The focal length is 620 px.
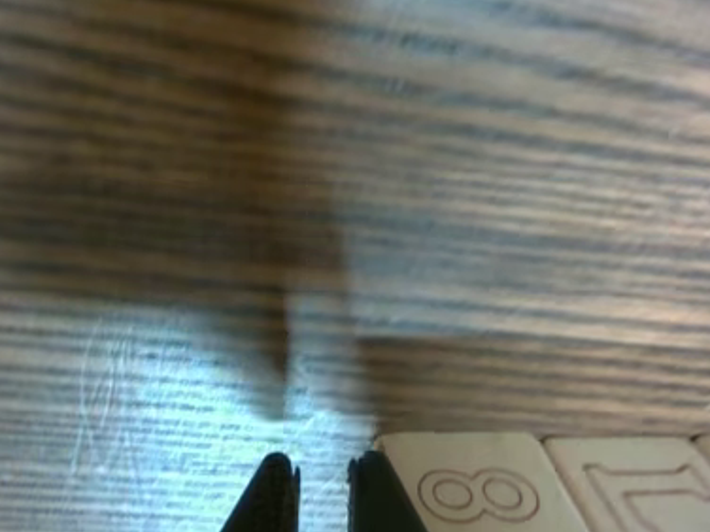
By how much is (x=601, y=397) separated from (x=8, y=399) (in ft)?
0.333

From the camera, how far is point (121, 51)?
0.076m

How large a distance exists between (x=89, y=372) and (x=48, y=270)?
19mm

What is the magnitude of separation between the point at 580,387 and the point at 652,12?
0.062m

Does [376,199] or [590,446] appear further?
[590,446]

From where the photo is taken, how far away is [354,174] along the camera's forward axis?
87mm

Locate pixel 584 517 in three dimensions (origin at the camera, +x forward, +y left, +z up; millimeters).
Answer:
(97, -36, -39)

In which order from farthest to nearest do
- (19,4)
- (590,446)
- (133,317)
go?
(590,446), (133,317), (19,4)

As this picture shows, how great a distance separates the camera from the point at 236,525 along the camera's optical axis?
0.229 feet

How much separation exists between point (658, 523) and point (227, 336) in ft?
0.241

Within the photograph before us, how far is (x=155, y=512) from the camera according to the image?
0.111 metres

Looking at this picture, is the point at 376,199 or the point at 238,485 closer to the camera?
the point at 376,199

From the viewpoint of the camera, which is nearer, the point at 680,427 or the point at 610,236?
the point at 610,236

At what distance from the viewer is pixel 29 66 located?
75 mm

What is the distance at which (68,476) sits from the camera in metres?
0.105

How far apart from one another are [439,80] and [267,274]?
0.122ft

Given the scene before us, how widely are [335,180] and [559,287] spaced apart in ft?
0.135

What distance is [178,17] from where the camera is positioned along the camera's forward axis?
0.246 ft

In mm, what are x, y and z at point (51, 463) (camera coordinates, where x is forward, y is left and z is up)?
(103, 53, -34)

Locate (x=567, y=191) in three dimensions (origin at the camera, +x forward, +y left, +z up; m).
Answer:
(0.093, -0.031, 0.011)

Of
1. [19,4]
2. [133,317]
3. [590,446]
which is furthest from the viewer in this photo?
[590,446]

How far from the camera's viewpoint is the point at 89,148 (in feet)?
0.264

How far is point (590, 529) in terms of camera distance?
0.095 m
